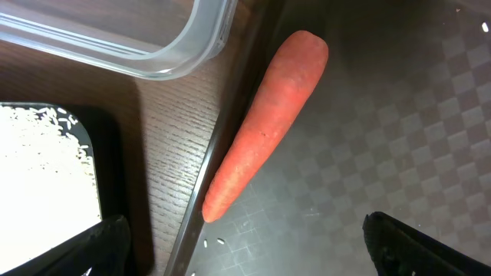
In real life, the short orange carrot is about 0.136 metres long.
The real width of the short orange carrot is roughly 0.025 metres.
From the look of it, the short orange carrot is 0.135 metres from the camera.
